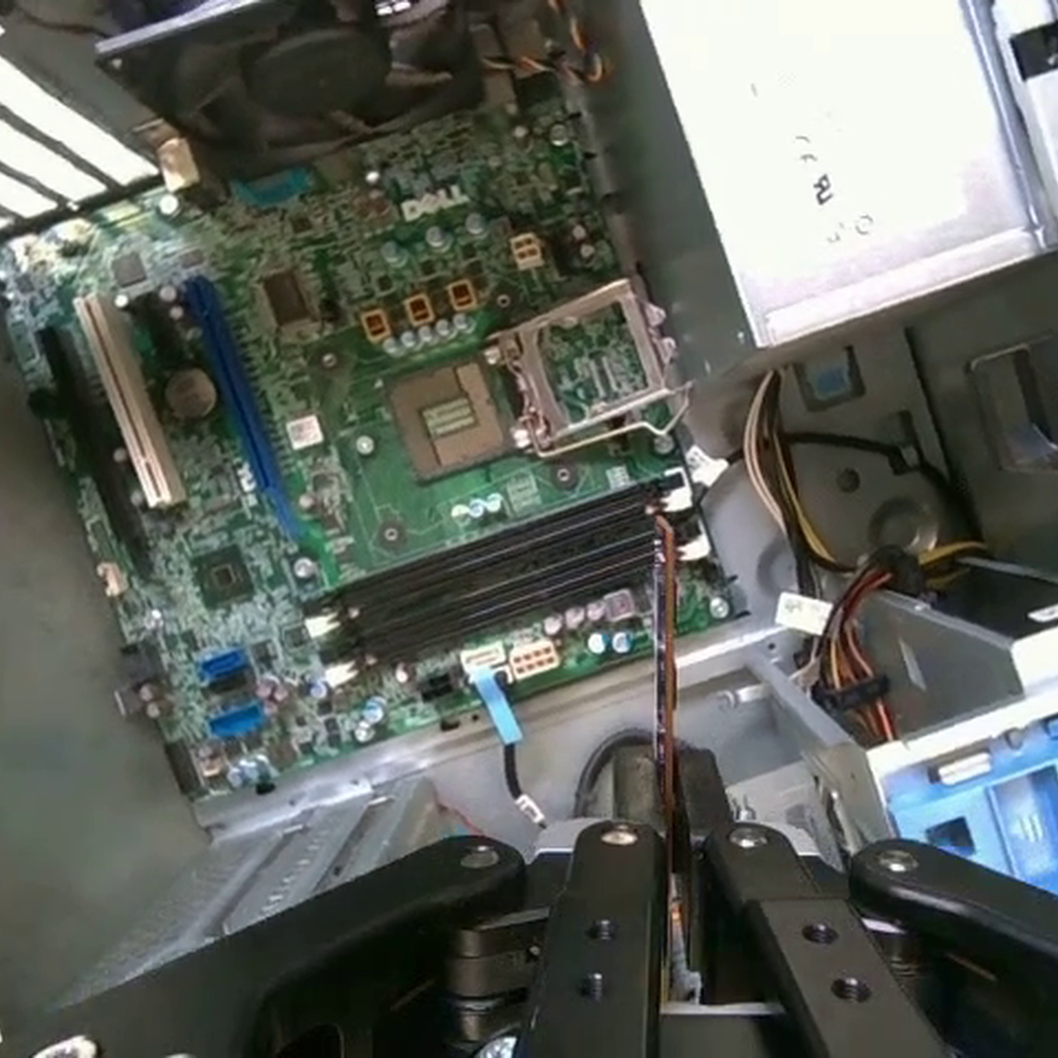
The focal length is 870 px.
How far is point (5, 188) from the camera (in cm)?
31.7
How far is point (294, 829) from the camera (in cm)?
35.3
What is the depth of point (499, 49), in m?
0.307
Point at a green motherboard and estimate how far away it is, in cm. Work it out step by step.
Position in the image: (393, 369)
Endpoints: (87, 528), (665, 343)
Size in the image = √((665 - 87)² + (528 - 343)²) = 607 px
True size ≈ 24.8 cm
Distance from the camera = focal length · true size / size in the image = 870 · 24.8 / 607 = 35.5 cm
